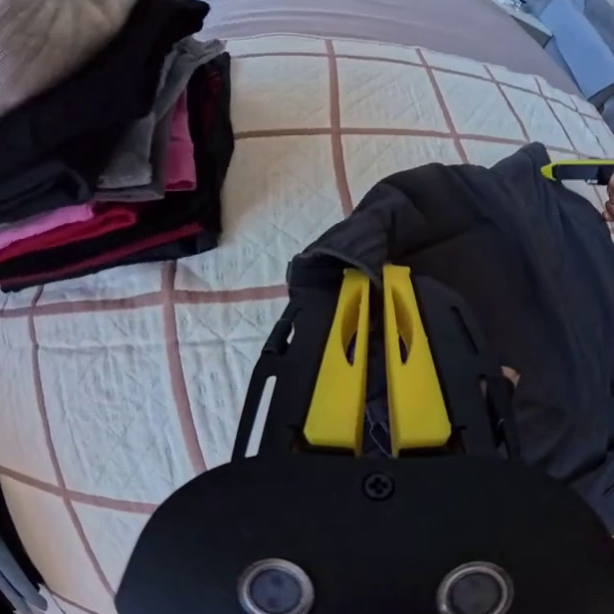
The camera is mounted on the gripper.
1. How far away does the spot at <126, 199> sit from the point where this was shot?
15.9 centimetres
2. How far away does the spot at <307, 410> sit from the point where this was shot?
7.3 centimetres
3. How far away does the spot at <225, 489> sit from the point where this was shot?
5.4 centimetres
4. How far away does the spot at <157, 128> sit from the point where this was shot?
17.2 centimetres
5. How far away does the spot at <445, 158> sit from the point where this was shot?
28.9 centimetres
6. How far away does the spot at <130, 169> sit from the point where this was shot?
14.4 centimetres
